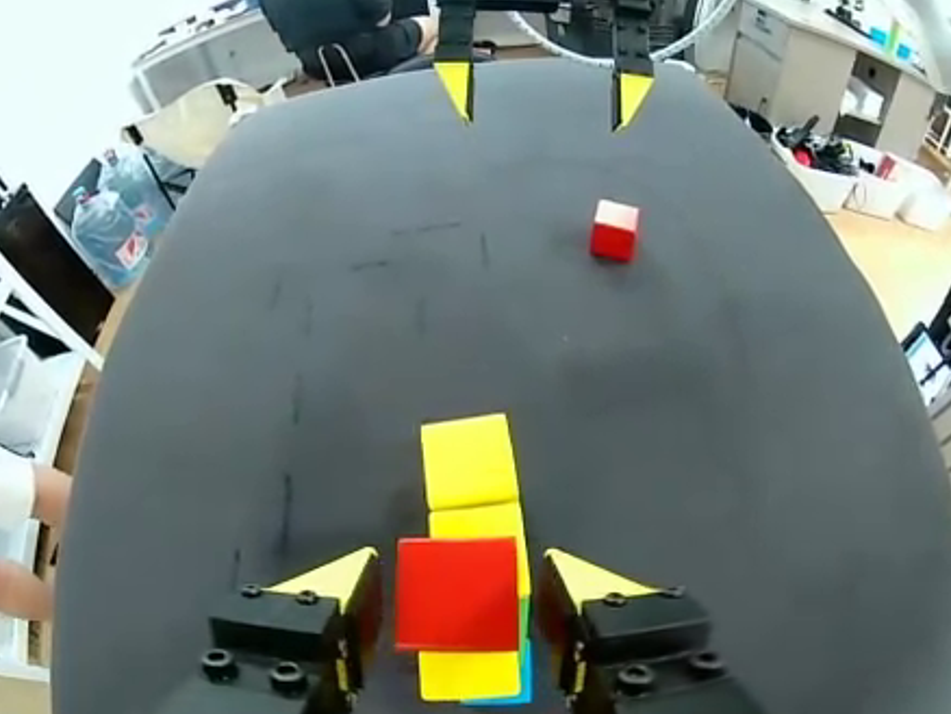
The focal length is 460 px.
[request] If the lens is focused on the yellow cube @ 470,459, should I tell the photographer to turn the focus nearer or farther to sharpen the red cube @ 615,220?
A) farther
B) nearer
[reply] A
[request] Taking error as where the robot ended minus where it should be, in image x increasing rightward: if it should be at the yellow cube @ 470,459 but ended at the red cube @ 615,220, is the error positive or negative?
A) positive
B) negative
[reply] A
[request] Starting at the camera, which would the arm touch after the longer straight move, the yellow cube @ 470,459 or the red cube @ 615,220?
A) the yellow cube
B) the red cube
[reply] B
